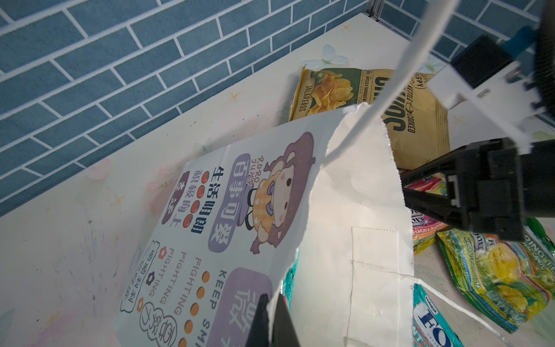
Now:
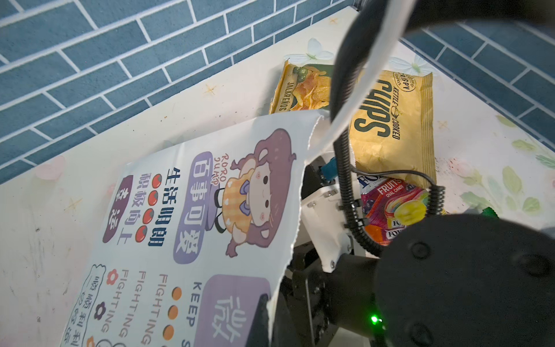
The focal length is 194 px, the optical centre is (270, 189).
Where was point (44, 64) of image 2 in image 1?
[99, 80]
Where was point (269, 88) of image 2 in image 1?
[288, 92]
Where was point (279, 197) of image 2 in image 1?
moved
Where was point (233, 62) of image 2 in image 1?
[253, 71]
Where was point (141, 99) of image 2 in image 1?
[173, 107]
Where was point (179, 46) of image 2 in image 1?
[207, 59]
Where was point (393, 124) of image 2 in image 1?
[408, 119]
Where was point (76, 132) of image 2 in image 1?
[119, 138]
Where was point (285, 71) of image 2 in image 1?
[302, 76]
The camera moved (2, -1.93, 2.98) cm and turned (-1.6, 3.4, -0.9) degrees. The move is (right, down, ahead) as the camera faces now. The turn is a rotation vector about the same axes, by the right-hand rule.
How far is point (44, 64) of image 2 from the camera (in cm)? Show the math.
Same point in image 1: (99, 80)
Lens distortion: small, but non-square pixels can throw off triangulation
Estimated depth ≈ 29.7 cm
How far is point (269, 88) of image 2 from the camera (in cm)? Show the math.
Same point in image 1: (288, 92)
Lens distortion: small, but non-square pixels can throw off triangulation
Estimated depth ≈ 43.4 cm
